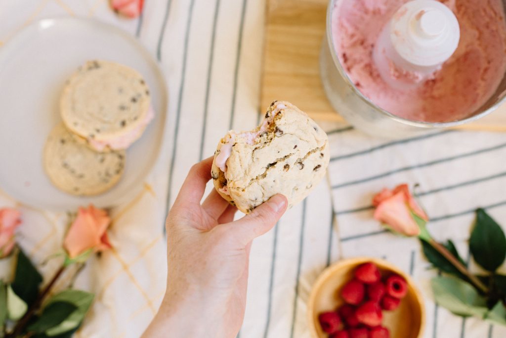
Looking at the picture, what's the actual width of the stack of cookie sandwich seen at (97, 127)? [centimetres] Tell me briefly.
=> roughly 6.8 cm
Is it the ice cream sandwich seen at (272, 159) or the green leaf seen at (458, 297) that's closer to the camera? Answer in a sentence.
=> That's the ice cream sandwich.
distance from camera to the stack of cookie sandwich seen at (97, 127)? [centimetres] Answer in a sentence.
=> Its depth is about 49.9 cm.
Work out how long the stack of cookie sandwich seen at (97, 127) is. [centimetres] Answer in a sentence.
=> I'd put the stack of cookie sandwich seen at (97, 127) at 11.7 cm.
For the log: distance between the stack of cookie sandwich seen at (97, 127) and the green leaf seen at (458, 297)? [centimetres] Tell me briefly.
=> Just about 33.0 cm.
